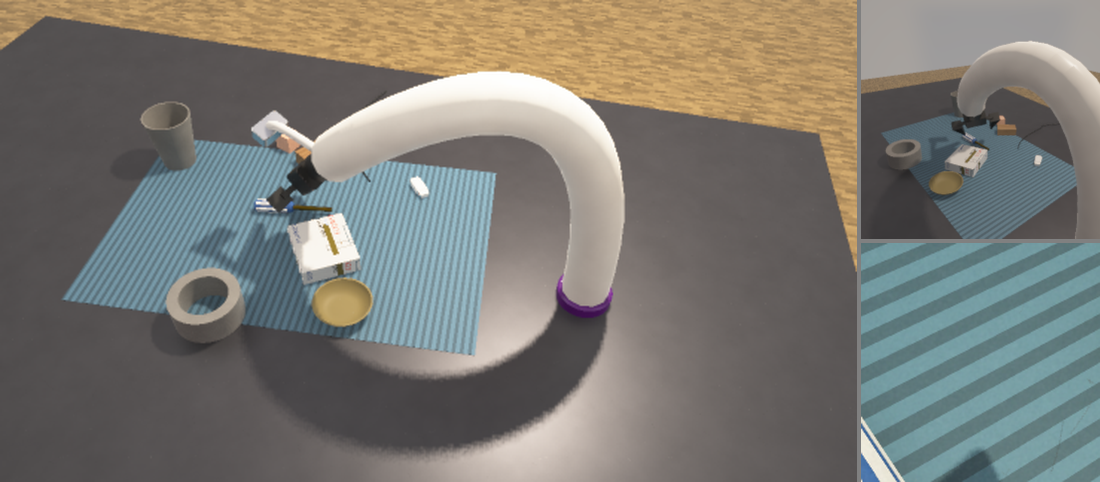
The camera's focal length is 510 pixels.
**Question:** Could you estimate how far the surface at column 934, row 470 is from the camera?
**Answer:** 18.9 centimeters.

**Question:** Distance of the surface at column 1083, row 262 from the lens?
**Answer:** 23.6 centimeters.

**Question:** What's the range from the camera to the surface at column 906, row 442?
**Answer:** 18.9 centimeters.

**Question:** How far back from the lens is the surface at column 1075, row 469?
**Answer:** 20.2 centimeters.

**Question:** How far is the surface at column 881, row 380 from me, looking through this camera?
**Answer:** 19.5 centimeters.

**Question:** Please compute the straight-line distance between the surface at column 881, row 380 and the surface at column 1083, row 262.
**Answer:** 10.7 centimeters.

